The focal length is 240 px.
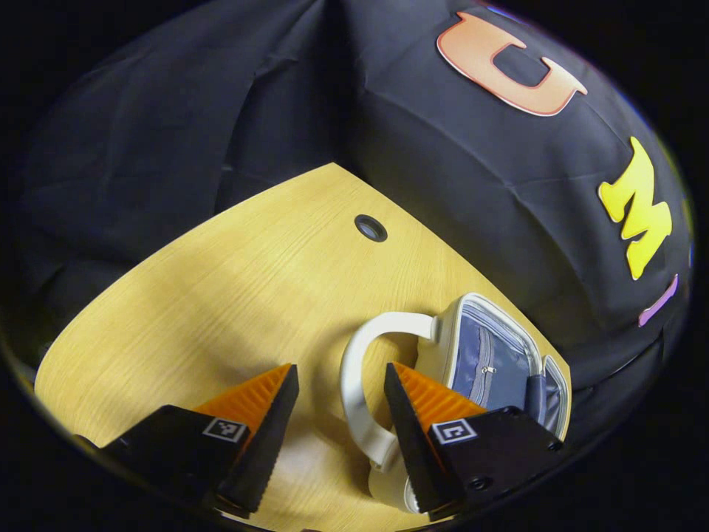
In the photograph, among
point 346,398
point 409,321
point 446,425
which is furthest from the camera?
point 409,321

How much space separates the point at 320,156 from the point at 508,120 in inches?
14.33

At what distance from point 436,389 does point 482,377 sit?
12.2cm

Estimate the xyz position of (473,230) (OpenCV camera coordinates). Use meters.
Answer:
(0.229, -0.079, 0.408)

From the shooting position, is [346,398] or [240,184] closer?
[346,398]

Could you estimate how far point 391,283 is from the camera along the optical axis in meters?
0.271

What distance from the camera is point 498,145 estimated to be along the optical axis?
29.8cm

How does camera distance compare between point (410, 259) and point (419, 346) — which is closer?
point (419, 346)

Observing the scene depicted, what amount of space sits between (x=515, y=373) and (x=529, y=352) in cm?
5.0

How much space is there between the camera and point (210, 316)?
14.1cm

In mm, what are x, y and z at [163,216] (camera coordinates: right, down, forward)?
(-440, -135, 403)

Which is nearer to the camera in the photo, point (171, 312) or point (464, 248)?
point (171, 312)

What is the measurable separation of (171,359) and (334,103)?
465 millimetres

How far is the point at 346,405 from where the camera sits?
0.343ft

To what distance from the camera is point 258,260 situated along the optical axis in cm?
19.3

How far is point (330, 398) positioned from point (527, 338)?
27.0 cm

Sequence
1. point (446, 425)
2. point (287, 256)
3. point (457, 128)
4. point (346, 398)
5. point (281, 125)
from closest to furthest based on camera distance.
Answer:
point (446, 425), point (346, 398), point (287, 256), point (457, 128), point (281, 125)

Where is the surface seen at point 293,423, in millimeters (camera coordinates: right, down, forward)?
(-40, 119, 120)

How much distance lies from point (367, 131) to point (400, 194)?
5.74 inches

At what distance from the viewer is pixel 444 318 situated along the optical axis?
0.189 meters

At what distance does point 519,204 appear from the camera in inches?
13.53

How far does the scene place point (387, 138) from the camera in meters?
0.351

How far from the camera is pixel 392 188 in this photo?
41.2cm
